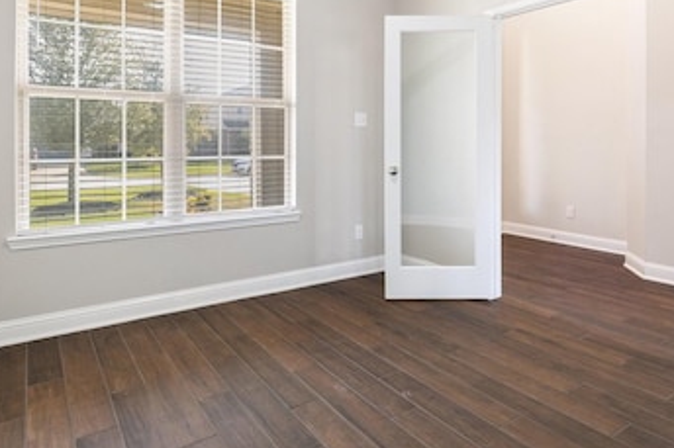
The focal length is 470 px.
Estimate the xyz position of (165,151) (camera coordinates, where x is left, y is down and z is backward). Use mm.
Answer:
(1199, -540, -3314)

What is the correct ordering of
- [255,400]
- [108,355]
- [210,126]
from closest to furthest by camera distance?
1. [255,400]
2. [108,355]
3. [210,126]

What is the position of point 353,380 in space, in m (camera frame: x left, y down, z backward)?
(-0.09, 0.74, -2.46)

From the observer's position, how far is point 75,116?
2.97 m

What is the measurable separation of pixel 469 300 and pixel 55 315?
9.01 feet

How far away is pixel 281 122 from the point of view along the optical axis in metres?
3.73

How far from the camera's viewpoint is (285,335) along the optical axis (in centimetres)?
301

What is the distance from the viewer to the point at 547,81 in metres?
5.34

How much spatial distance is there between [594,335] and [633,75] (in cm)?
272

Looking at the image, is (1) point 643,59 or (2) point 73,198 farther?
(1) point 643,59

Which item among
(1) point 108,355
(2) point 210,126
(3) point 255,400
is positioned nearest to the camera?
(3) point 255,400

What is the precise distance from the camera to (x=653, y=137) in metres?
3.76

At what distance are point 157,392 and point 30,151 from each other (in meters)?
1.66

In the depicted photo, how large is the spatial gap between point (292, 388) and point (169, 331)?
42.7 inches

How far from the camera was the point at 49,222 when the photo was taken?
302 cm

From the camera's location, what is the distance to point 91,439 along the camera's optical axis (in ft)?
6.80

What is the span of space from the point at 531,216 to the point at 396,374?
4009 mm

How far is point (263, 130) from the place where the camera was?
12.1 feet

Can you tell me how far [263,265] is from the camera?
12.4 ft

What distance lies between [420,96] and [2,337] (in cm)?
308

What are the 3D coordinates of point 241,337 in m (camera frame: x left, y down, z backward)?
(0.56, 0.65, -3.00)

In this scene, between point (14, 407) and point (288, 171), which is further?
point (288, 171)
